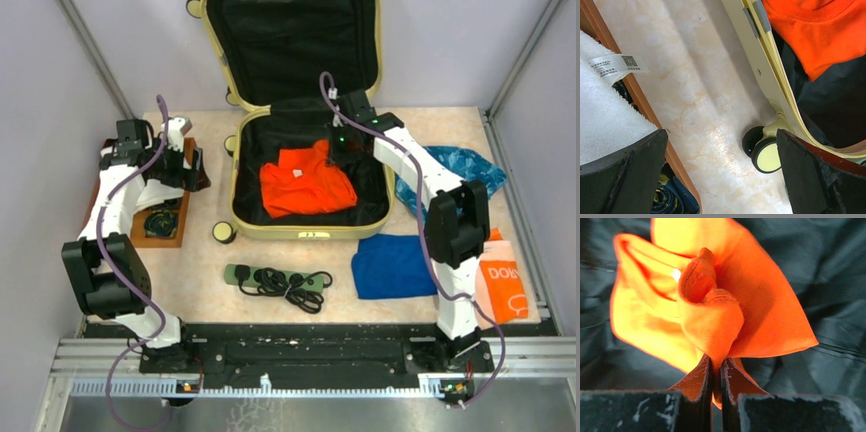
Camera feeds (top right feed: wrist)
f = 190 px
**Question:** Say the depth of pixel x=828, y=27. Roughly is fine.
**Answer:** approx. 28 centimeters

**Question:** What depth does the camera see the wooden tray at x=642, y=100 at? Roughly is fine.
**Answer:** approx. 25 centimeters

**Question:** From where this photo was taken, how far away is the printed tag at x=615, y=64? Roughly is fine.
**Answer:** approx. 20 centimeters

